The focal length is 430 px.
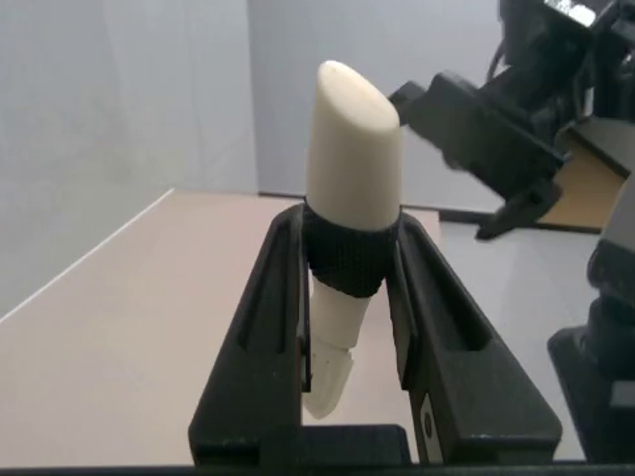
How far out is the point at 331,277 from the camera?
10.5 centimetres

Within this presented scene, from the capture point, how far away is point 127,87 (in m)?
0.778

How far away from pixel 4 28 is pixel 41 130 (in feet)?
0.421

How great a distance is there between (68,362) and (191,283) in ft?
0.632

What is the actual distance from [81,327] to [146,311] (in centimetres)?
7.6

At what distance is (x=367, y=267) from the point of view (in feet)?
0.334

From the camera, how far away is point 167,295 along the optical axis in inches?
23.09

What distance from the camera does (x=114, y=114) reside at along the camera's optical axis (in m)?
0.747

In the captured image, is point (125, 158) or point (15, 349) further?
point (125, 158)

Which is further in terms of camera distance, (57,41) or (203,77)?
(203,77)

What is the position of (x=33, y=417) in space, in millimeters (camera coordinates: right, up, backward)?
(-268, -170, -397)

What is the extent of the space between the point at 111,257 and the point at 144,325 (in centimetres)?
19.4

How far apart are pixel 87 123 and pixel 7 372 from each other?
0.404 metres

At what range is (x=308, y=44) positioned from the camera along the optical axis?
5.396ft

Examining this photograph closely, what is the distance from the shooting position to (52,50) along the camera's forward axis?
23.41 inches

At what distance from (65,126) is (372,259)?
0.681m

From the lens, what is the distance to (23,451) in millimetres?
365

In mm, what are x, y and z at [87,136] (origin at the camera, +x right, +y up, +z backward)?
(-368, 162, -685)

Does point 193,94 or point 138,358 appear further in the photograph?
point 193,94

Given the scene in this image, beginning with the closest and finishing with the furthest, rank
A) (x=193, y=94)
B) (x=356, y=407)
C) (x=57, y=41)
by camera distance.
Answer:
1. (x=356, y=407)
2. (x=57, y=41)
3. (x=193, y=94)

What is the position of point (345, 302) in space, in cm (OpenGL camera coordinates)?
(0.8, -1.8, -11.6)

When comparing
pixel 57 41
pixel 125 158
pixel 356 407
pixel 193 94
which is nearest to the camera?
pixel 356 407

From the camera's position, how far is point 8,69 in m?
0.527
